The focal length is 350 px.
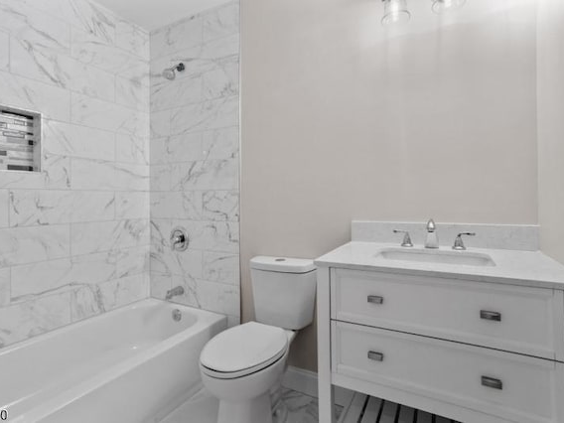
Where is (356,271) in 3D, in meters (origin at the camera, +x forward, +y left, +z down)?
(1.39, -0.29, 0.23)

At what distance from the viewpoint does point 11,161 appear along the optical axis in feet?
6.27

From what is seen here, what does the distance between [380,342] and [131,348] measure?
1.80m

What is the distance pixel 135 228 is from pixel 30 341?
94cm

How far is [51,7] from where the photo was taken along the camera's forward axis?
205 centimetres

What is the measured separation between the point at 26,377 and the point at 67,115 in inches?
59.3

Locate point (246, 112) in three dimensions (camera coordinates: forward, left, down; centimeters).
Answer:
(229, 23, -64)

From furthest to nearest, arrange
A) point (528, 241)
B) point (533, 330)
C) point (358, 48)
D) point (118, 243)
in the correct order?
point (118, 243)
point (358, 48)
point (528, 241)
point (533, 330)

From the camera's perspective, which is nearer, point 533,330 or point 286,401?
point 533,330

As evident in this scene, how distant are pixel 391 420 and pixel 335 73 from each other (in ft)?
5.79

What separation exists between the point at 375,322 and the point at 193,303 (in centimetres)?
153

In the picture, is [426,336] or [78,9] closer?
[426,336]

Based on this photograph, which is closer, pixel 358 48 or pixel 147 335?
pixel 358 48

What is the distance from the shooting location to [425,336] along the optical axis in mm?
1287

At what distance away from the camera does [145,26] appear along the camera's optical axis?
261 centimetres

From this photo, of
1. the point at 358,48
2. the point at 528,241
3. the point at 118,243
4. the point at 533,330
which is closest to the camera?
the point at 533,330

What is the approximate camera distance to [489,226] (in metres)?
1.69

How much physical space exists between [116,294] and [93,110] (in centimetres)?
126

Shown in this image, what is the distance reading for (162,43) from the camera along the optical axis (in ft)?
8.60

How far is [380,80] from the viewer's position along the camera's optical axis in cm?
190

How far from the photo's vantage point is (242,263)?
91.7 inches

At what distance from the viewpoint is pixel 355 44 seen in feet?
6.42

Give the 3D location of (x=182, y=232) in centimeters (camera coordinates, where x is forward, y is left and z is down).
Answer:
(253, 72, 15)
